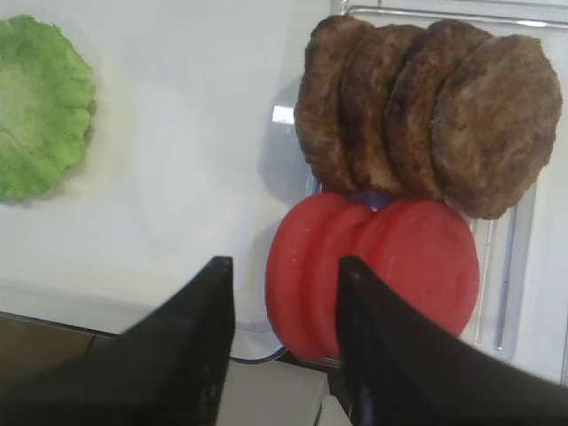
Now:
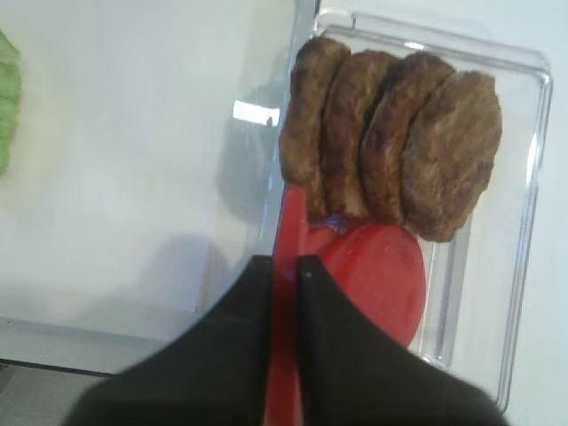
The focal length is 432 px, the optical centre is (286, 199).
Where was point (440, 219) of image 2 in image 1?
[482, 192]
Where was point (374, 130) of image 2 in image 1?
[395, 100]
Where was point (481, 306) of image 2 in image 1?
[551, 295]
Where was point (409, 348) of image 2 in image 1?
[463, 335]
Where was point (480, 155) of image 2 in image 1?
[534, 126]
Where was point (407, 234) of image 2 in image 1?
[451, 211]
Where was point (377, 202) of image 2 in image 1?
[407, 175]
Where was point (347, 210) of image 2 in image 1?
[372, 182]
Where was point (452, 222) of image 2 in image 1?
[501, 196]
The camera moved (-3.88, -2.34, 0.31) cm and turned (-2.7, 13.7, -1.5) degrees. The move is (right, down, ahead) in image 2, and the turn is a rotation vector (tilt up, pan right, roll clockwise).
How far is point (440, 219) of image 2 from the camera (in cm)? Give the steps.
Match in image 1: (482, 192)
Lens distortion: small
Without the rotation = (482, 192) rotated by (2.7, -13.7, 1.5) degrees = (368, 176)
Shift in x = 368 − 440 = -72 px
Pixels from centre = 368 − 286 = 82 px
Depth = (focal length × move right − pixels from centre × move ahead) ÷ shift = (432 × (-3.88) − 82 × 0.31) ÷ (-72) = (-1676.16 − 25.42) ÷ (-72) = -1701.58 ÷ (-72) = 23.6 cm
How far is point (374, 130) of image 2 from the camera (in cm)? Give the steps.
Match in image 1: (395, 100)
Lens distortion: small
Without the rotation = (395, 100) rotated by (2.7, -13.7, 1.5) degrees = (293, 83)
Shift in x = 293 − 374 = -81 px
Pixels from centre = 293 − 286 = 7 px
Depth = (focal length × move right − pixels from centre × move ahead) ÷ shift = (432 × (-3.88) − 7 × 0.31) ÷ (-81) = (-1676.16 − 2.17) ÷ (-81) = -1678.33 ÷ (-81) = 20.7 cm
